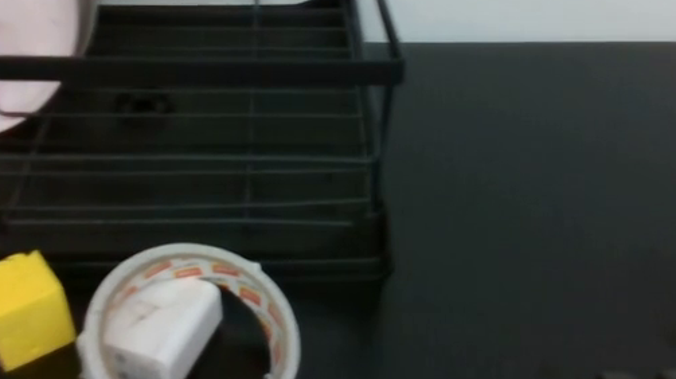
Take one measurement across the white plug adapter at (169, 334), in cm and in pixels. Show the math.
Actual span ≈ 4.4 cm
Edges: (120, 303), (199, 354)
Span in pixels = sqrt((199 - 120)^2 + (354 - 303)^2) = 94 px
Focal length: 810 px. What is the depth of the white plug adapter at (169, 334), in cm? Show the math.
Depth = focal length * actual span / span in pixels = 810 * 4.4 / 94 = 37.9 cm
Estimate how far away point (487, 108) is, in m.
0.590
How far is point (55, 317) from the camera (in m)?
0.398
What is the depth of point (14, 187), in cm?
48.4
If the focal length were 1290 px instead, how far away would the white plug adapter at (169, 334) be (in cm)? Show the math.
Depth = focal length * actual span / span in pixels = 1290 * 4.4 / 94 = 60.4 cm
